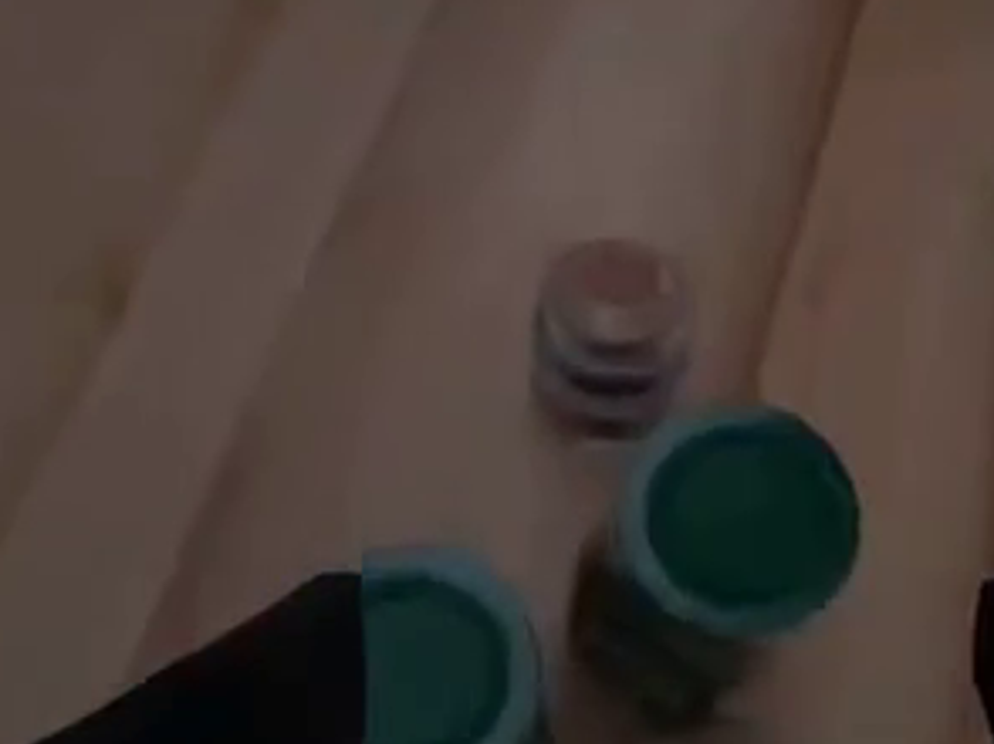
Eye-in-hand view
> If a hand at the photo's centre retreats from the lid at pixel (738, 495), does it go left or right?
left
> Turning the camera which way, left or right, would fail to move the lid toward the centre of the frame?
left
